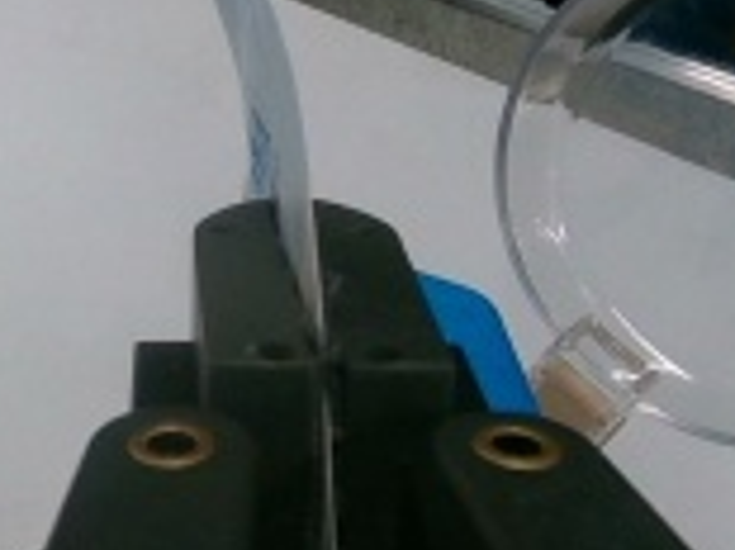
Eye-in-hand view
Which has the larger depth value, the spot at (462,476) or the spot at (595,267)?

The spot at (595,267).

The spot at (358,467) and the spot at (547,68): which is further from the camera?

The spot at (547,68).

Tell me the distance from the camera to the spot at (448,362). (Unit: inches)

3.5 inches.

Assess if the spot at (272,329) is at a larger distance from the camera than the spot at (576,87). Answer yes or no.

No.

Work out how far the spot at (595,267) is from the spot at (576,87). (Unit: inches)

1.2 inches.

Estimate how far the spot at (462,476) lies from the spot at (547,68) in the physical scene. (Unit: inches)

4.2 inches.

